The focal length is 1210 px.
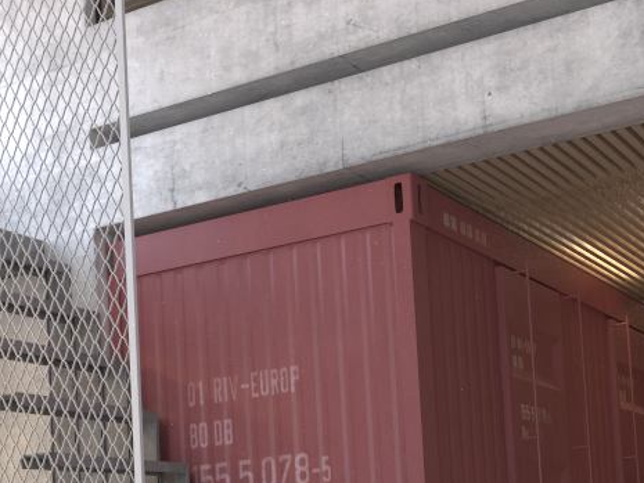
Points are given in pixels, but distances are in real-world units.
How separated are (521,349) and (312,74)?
1915 millimetres

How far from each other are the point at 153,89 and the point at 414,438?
2446mm

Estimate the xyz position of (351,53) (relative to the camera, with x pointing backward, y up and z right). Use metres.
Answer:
(-6.19, 0.89, 0.15)

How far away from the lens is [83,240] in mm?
6886

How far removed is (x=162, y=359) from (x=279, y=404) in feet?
2.65

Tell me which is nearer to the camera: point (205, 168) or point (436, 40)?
point (436, 40)

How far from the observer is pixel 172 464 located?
6110 mm

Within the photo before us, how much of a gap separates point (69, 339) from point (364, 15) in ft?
7.72

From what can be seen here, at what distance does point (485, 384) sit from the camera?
6422 mm

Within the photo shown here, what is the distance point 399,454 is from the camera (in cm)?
571

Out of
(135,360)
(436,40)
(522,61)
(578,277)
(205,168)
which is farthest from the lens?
(578,277)

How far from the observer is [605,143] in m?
5.92

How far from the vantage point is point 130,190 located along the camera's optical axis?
5.43 meters

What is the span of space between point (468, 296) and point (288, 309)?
0.96 m

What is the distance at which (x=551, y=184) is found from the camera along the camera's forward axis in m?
6.45

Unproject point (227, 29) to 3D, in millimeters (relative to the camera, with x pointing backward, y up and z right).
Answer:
(-6614, 1059, -475)

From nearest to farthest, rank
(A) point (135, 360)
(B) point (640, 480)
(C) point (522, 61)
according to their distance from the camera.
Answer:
(A) point (135, 360)
(C) point (522, 61)
(B) point (640, 480)

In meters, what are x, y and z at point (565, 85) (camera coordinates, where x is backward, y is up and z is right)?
(-5.52, 0.67, 1.07)

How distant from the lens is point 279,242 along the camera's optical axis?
630 cm

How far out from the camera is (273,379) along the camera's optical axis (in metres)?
6.18

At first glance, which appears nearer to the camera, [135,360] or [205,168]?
[135,360]

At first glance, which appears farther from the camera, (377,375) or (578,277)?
(578,277)

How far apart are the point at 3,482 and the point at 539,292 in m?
3.29
